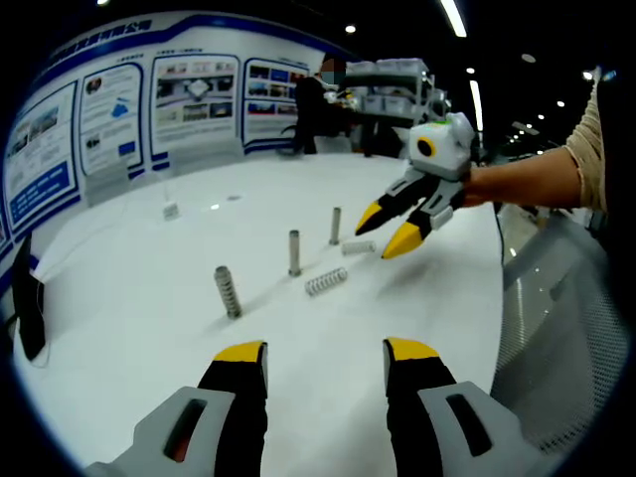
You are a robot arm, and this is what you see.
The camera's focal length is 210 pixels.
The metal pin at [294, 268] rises 2.3in from the work surface.
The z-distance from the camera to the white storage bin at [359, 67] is 79.6in.
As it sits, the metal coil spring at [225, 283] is 2.3in tall.
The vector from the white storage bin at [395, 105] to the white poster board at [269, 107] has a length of 59.0in.
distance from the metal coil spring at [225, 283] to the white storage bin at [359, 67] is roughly 120.2in
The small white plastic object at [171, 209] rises 1.5in from the work surface.
